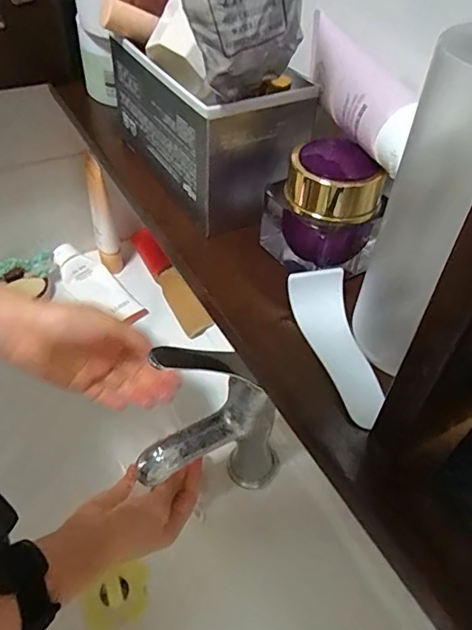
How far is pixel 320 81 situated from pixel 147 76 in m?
0.109

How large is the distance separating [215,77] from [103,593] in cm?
54.7

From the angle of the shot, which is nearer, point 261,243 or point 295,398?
point 295,398

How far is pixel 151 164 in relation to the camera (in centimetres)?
36.7

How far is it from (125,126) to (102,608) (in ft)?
1.645

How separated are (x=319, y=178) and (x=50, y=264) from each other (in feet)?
1.672

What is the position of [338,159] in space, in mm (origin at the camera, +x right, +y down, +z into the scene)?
(55, -83, 268)

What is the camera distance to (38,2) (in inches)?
16.77

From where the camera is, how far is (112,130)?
460 mm

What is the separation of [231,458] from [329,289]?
0.304 metres

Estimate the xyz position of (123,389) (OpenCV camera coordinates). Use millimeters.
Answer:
(-102, 67, 454)

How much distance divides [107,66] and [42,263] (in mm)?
321

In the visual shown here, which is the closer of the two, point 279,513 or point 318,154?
point 318,154

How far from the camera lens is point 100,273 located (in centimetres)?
68.8

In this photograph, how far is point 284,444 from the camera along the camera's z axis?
517 mm

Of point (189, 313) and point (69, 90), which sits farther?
point (189, 313)

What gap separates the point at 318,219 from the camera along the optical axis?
27.0 centimetres

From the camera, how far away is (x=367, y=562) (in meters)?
0.437

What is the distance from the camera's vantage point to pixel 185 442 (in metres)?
0.408

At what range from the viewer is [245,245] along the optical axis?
1.047 ft

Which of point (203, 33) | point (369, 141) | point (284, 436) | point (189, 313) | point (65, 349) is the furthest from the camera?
point (189, 313)

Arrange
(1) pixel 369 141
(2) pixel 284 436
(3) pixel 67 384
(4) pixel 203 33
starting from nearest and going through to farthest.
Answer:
(4) pixel 203 33
(1) pixel 369 141
(3) pixel 67 384
(2) pixel 284 436

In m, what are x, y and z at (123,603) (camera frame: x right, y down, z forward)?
(-0.124, 0.319, 0.555)
